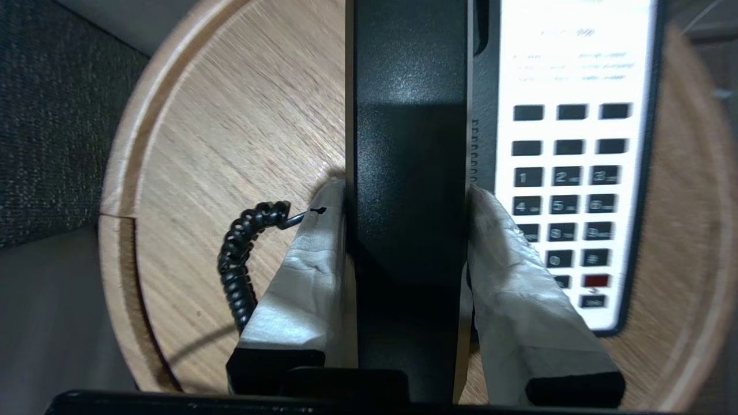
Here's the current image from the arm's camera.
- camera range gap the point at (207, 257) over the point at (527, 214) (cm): 4
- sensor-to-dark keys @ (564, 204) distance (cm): 20
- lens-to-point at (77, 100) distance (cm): 44
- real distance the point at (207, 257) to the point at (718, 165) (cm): 34
